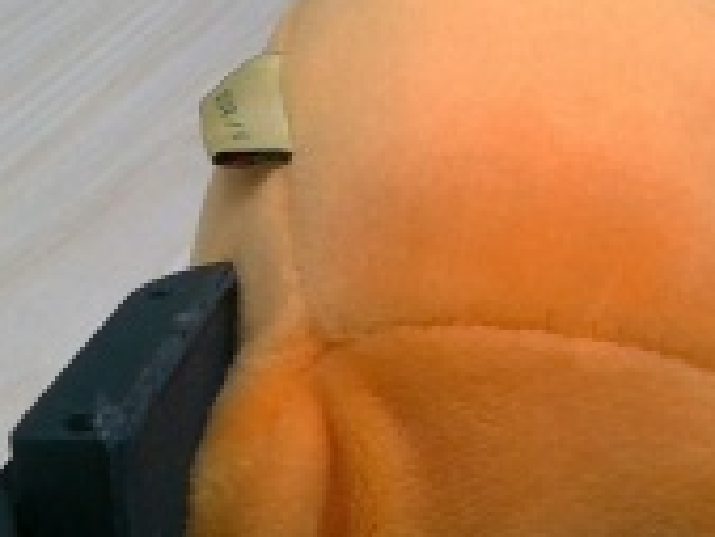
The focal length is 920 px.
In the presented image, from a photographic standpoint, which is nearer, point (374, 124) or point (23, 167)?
point (374, 124)

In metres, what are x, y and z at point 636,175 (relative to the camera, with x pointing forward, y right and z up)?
(0.082, 0.026, 0.009)

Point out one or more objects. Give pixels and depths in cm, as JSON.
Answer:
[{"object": "plush", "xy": [556, 285], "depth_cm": 8.1}]

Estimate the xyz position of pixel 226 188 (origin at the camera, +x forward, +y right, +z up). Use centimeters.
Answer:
(10.1, -1.4, 0.9)

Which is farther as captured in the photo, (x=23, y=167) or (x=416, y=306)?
(x=23, y=167)

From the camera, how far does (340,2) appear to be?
0.10 m

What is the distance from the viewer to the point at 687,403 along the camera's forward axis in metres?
0.08

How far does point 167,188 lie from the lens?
244 mm

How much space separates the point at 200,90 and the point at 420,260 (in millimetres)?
200

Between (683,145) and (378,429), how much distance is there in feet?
0.13

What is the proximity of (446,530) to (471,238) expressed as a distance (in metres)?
0.03

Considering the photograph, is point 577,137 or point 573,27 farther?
point 573,27

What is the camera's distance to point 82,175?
25.0cm

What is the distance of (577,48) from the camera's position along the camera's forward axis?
9.4 cm

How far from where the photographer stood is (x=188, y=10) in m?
0.30

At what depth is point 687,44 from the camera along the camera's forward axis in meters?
0.10

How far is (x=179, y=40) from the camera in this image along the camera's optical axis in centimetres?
28.9

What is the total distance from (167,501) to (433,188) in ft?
0.12
